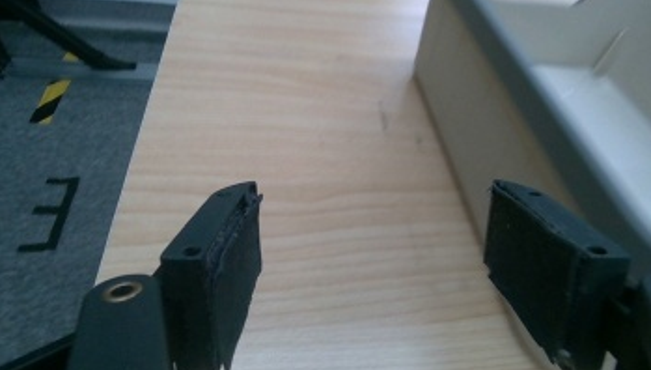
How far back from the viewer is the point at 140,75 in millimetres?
1203

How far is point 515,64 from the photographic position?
16.8 centimetres

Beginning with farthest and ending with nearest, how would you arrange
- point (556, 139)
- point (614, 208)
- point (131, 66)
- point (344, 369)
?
point (131, 66) > point (344, 369) > point (556, 139) > point (614, 208)

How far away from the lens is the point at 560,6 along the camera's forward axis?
1.002ft

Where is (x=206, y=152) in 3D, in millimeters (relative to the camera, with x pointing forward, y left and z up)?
(233, 68, 19)

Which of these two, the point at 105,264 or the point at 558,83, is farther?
the point at 558,83

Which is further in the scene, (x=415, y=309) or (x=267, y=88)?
(x=267, y=88)

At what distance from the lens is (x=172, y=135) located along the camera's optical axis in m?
0.239

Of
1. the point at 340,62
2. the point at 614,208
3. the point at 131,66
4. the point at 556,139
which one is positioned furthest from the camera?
the point at 131,66

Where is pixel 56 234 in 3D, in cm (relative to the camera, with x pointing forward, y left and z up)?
(84.0, 55.5, -10.2)

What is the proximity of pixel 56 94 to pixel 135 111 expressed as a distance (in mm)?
228

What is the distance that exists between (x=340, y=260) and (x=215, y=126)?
0.382ft

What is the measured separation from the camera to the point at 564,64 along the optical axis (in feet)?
1.115

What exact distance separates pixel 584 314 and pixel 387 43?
303mm

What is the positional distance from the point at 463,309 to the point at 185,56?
0.806 feet

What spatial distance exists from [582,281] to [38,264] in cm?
95.6

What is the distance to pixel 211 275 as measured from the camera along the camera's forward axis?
0.070 meters

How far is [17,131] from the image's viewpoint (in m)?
1.015

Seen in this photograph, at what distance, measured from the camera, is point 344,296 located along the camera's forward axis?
0.185 metres

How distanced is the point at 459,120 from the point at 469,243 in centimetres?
7.2

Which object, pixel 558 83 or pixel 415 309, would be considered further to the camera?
pixel 558 83

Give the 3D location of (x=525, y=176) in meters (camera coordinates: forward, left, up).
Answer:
(0.174, -0.087, 0.004)

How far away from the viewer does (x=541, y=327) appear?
0.078 meters
